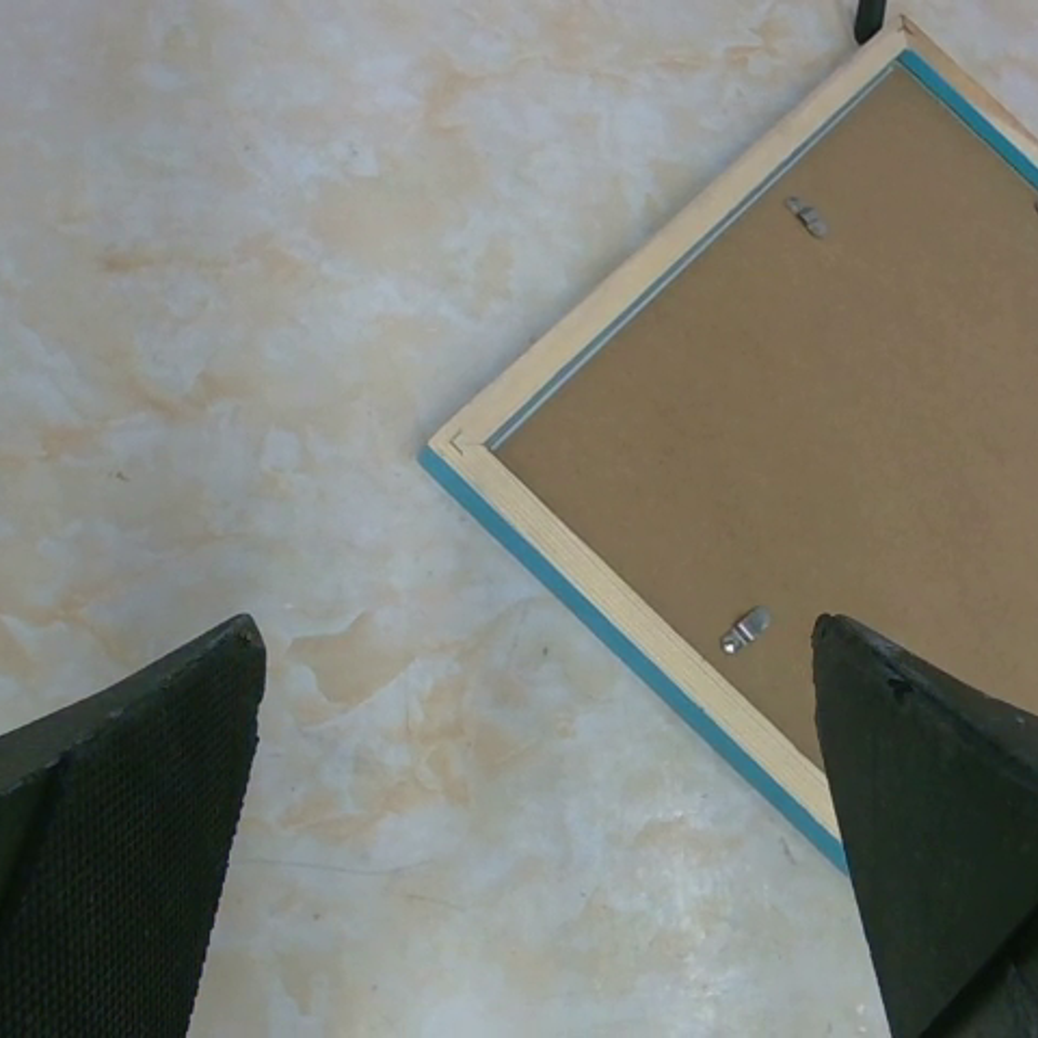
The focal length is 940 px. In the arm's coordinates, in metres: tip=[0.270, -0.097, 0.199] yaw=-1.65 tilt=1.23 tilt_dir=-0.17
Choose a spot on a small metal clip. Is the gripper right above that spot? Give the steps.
Small metal clip: pixel (755, 621)
Going straight down, the gripper lands at: (405, 754)
Error right in the picture ≈ 0.131 m
Error up in the picture ≈ 0.053 m
Picture right, in the arm's axes = (cos(yaw), sin(yaw)) = (cos(-1.65), sin(-1.65)) = (-0.079, -0.997)
Picture up, in the arm's axes = (-sin(yaw), cos(yaw)) = (0.997, -0.079)
Move = error right · picture right + error up · picture up = 0.131 · (-0.079, -0.997) + 0.053 · (0.997, -0.079) = (0.042, -0.135) m
New position = tip + move = (0.270, -0.097) + (0.042, -0.135) = (0.312, -0.232) m
Distance to move = √(0.042² + (-0.135)²) = 0.141 m
Lined up (within 0.02 m)? 0.141 ≥ 0.02, so no
